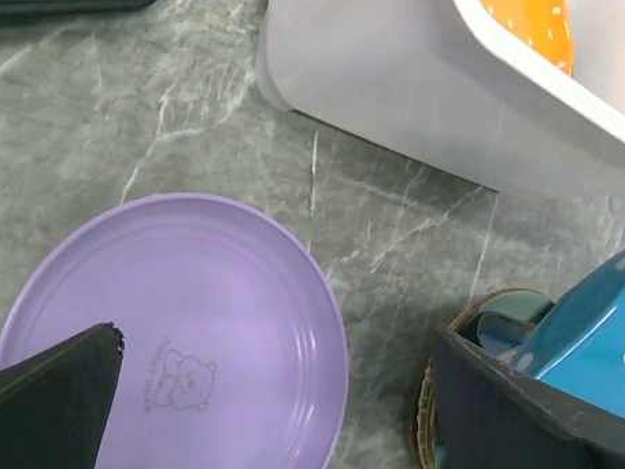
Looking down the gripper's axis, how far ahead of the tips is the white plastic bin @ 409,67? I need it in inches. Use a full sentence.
Along the tool axis, the white plastic bin @ 409,67 sits beyond the tool tip by 6.0 inches.

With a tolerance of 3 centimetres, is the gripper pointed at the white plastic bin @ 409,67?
No.

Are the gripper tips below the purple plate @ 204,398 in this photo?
No.

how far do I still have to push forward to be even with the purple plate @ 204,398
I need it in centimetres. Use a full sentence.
To be level with the purple plate @ 204,398, the gripper must still advance 5.9 centimetres.

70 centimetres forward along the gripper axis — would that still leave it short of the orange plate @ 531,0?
No.

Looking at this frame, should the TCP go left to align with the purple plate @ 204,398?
Yes.

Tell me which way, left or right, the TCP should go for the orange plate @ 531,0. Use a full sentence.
To reach the orange plate @ 531,0, the hand has to go right.

